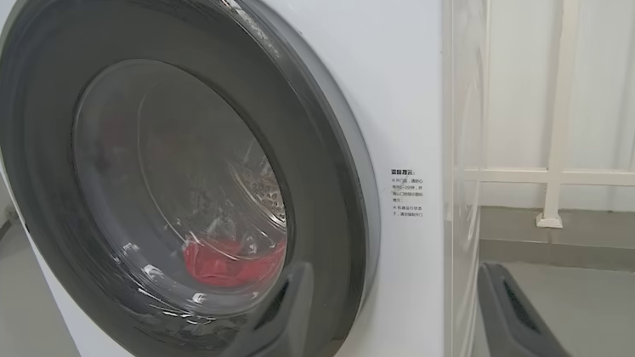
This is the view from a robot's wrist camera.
Give the depth of the spot at pixel [462, 36] relative to the camera. Tell me briefly. 41.7 cm or so.
Compute the depth of the spot at pixel [199, 291] in camera coordinates. Tell me briefly. 57.5 cm.
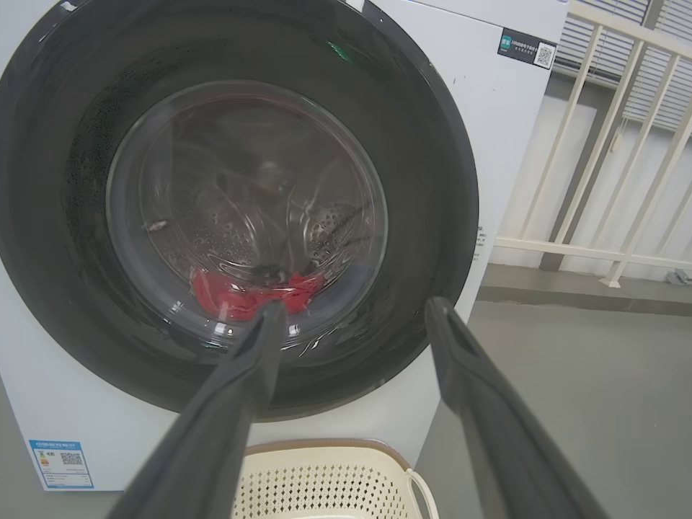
Give the depth of the spot at pixel [326, 251] relative to the camera. Tell me briefly. 47.8 cm or so.
Compute the depth of the spot at pixel [63, 476] in camera coordinates. Tell me briefly. 49.3 cm.
